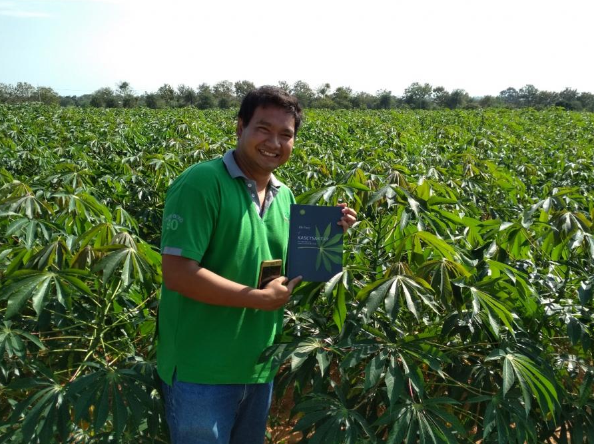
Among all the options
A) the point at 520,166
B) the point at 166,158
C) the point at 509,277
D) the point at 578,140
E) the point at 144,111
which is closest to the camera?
the point at 509,277

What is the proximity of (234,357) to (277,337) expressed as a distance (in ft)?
0.63

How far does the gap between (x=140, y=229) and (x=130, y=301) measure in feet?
5.75

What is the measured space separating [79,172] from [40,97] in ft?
134

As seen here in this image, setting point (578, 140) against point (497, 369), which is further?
point (578, 140)

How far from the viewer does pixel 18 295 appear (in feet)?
4.80

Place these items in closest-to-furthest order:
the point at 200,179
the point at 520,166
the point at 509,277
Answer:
the point at 200,179, the point at 509,277, the point at 520,166

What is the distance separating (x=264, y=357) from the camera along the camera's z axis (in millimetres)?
1448

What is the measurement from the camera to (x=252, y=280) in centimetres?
143

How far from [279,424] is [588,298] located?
1445mm

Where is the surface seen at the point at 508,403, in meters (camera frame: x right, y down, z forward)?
(0.54, 0.46, 1.36)

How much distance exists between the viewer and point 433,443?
125cm

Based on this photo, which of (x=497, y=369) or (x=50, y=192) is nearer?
(x=497, y=369)

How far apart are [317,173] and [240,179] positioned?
2.80 metres

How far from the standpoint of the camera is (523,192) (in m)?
3.63

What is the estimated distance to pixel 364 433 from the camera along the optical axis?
54.7 inches

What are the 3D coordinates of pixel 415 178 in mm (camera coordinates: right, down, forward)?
(589, -219, 2718)

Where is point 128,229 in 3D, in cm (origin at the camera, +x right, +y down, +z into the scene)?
(-68, 3, 223)

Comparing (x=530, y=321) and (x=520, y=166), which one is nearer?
(x=530, y=321)

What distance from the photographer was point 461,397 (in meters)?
1.62

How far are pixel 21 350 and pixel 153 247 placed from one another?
28.0 inches

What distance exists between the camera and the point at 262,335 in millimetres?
1484

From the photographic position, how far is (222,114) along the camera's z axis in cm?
1909
